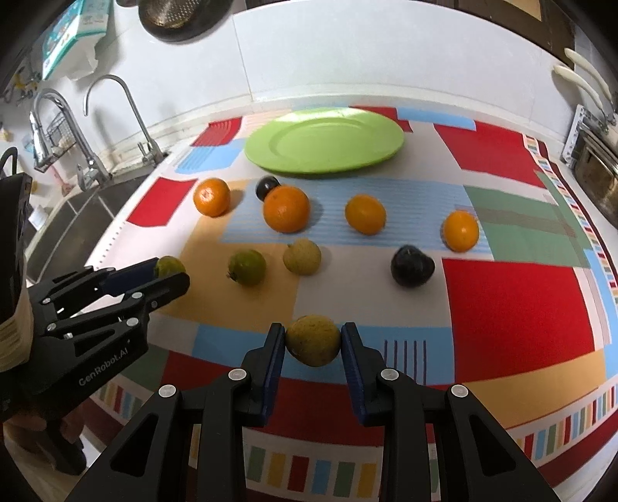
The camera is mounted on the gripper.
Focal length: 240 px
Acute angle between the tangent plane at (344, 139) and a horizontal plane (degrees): 2 deg
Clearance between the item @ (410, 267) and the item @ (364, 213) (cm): 2.9 centimeters
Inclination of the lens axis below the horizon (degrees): 51 deg
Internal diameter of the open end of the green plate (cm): 18.8 centimeters
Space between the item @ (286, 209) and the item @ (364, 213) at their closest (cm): 2.9 centimeters
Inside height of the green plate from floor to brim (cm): 1.5 centimeters
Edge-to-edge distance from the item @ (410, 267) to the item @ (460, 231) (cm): 3.6 centimeters
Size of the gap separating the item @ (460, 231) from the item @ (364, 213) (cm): 4.9 centimeters
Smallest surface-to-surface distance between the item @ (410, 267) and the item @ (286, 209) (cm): 7.3 centimeters
